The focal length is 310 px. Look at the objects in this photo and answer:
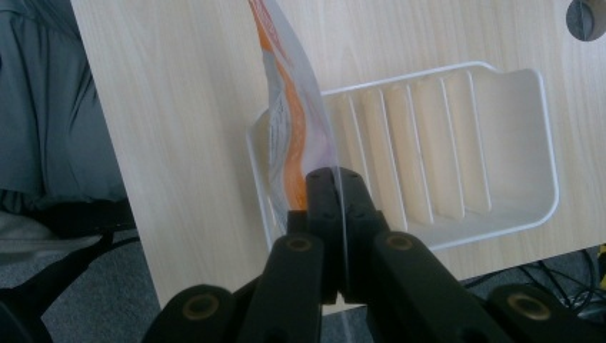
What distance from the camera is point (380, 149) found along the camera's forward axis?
0.317 metres

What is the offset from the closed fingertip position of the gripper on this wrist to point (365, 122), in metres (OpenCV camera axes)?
(0.056, -0.060, 0.203)

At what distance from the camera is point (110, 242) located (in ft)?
1.825

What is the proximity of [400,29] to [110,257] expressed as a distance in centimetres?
104.7

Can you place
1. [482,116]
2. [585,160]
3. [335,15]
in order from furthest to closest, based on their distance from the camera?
[585,160]
[335,15]
[482,116]

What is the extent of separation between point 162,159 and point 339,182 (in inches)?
10.24

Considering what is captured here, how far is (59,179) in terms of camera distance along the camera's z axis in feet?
1.257

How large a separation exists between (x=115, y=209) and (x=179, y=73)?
261 mm

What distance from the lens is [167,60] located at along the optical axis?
30.7 cm

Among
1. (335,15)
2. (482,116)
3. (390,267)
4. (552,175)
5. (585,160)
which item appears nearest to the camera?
(390,267)

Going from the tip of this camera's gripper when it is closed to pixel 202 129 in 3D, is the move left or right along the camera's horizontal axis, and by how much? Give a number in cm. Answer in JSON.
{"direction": "left", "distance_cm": 10.9}

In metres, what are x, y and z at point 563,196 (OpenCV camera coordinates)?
(0.287, 0.026, 0.337)

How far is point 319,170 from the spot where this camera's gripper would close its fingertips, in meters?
0.015

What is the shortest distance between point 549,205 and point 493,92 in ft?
0.343

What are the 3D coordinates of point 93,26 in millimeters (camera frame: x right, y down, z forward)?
(-203, -143, 300)

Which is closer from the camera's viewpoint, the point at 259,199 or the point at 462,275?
the point at 259,199

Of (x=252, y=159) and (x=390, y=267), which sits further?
(x=252, y=159)

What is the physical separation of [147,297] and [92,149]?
2.607 feet

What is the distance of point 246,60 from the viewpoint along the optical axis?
12.22 inches

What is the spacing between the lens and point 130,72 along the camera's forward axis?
30.6cm

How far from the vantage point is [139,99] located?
1.010ft

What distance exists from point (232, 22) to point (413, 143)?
219mm

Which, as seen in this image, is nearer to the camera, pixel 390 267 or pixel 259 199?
pixel 390 267

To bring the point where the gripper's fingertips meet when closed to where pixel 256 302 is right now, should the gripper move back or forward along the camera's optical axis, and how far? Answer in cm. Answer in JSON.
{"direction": "back", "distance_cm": 5.7}

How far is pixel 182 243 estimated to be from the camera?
0.322 m

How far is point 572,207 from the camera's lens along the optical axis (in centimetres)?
33.9

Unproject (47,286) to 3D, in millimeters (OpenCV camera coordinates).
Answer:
(-317, 142, 384)
